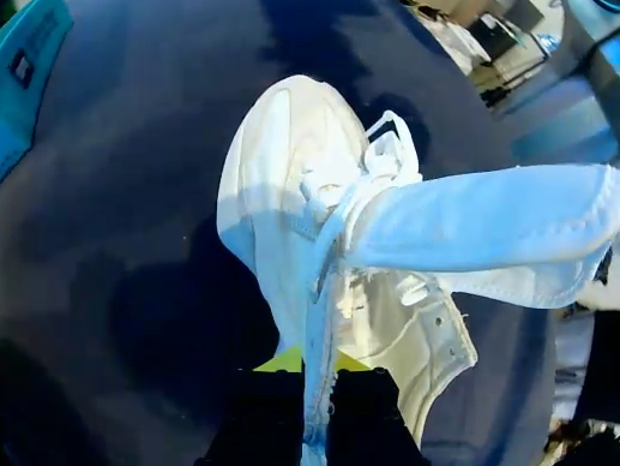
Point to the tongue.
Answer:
(485, 229)

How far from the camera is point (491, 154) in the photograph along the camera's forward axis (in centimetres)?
28.6

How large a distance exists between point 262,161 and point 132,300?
0.504ft

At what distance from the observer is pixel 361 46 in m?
0.266

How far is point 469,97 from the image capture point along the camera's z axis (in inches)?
11.85

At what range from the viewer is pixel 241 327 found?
0.180m

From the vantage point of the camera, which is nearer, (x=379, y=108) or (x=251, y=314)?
(x=251, y=314)

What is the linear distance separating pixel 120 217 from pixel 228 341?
138 millimetres

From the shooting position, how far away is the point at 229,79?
0.216 meters

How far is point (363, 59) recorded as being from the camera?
0.261 meters

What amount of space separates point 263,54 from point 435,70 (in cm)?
25.5

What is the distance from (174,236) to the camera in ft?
0.593

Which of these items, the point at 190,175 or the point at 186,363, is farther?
the point at 190,175

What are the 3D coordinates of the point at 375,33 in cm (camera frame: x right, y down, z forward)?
(9.5, -30.0, 28.2)

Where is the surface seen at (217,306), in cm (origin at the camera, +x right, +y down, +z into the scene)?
(-7.1, 5.6, 17.9)

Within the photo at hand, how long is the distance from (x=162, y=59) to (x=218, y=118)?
13.0cm

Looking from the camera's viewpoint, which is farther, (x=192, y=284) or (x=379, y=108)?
(x=379, y=108)

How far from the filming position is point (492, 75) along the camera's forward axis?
5.754ft
